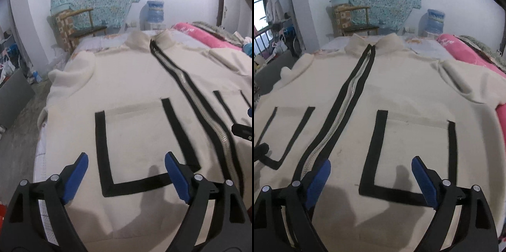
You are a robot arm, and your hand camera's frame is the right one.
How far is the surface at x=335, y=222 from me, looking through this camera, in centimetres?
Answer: Around 9.2 centimetres.
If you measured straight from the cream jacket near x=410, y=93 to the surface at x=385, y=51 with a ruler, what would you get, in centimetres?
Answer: Looks like 18.0 centimetres.
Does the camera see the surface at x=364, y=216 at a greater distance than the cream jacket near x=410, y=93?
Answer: Nope
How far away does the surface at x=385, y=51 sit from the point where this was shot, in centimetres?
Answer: Close to 29.2 centimetres.
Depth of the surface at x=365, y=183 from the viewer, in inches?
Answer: Around 4.8 inches.
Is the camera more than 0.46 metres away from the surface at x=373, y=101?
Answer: Nope
